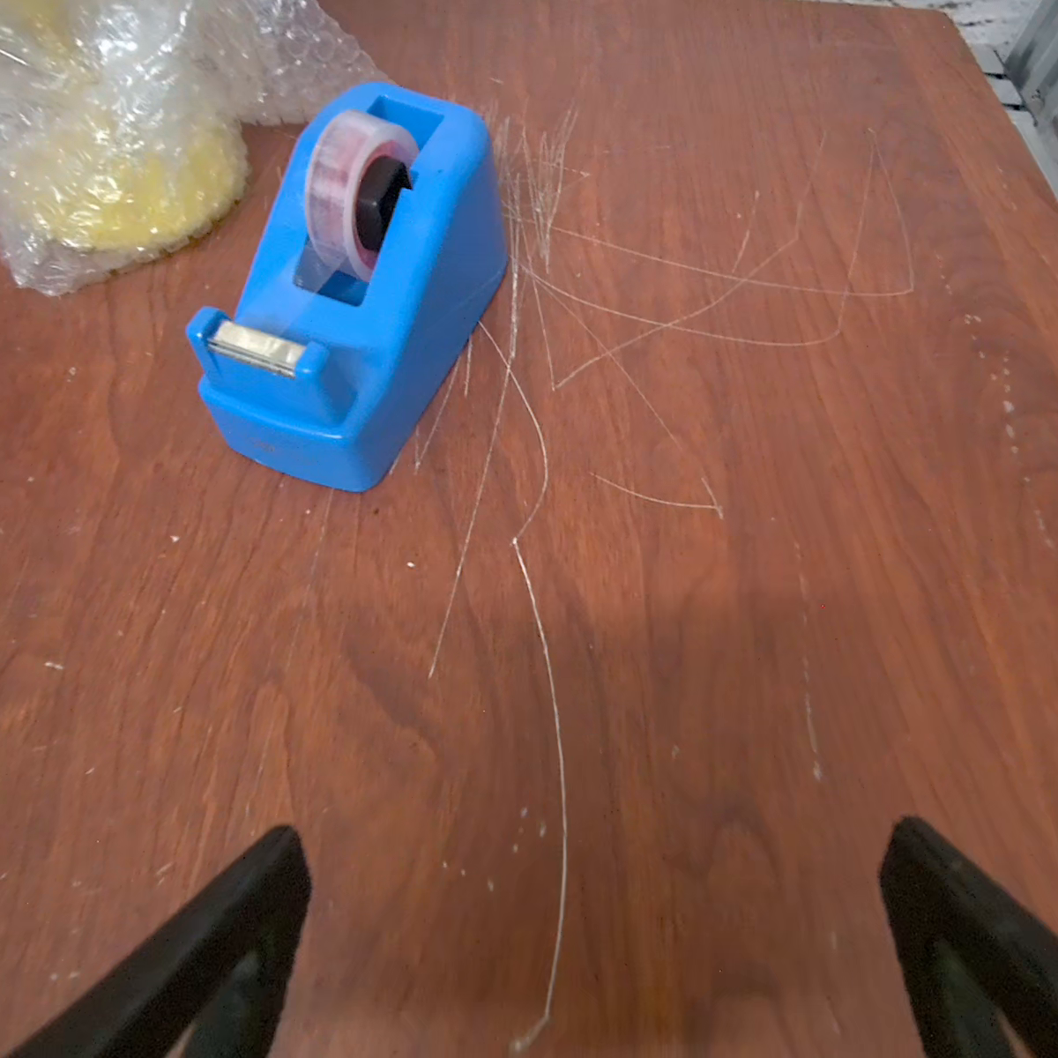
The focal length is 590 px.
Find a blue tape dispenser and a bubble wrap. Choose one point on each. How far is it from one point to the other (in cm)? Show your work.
Blue tape dispenser: pixel (377, 266), depth ≈ 16.8 cm
Bubble wrap: pixel (101, 97), depth ≈ 17.6 cm
Offset across the image ≈ 9.9 cm
Depth offset = 17.6 - 16.8 = 0.8 cm
Distance = sqrt(offset across the image^2 + depth offset^2) = sqrt(9.9^2 + 0.8^2) = 9.9 cm
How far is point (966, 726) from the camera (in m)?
0.16
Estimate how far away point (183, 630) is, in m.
0.16
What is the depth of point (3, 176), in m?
0.19
